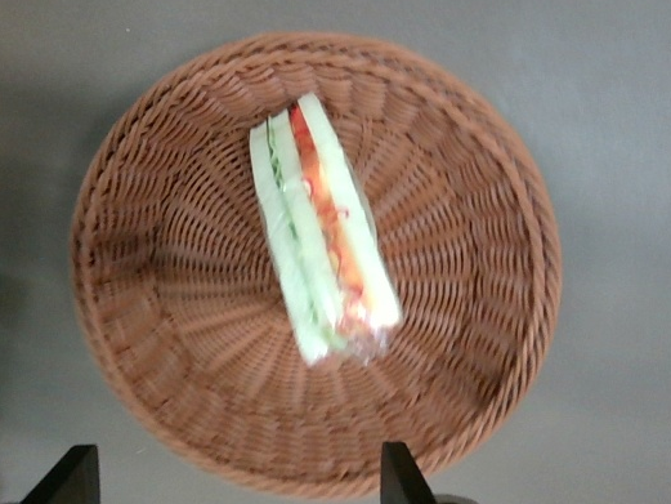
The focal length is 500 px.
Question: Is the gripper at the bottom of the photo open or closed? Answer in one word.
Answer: Open

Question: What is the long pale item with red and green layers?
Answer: A wrapped sandwich

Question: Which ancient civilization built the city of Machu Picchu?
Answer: The Inca

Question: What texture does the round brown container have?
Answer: It has a woven, wicker-like texture with strands radiating out from the middle.

Question: Estimate the distance from the camera to the surface at (62, 422). In inches, please. Answer in JSON.
Answer: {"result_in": 15.6}

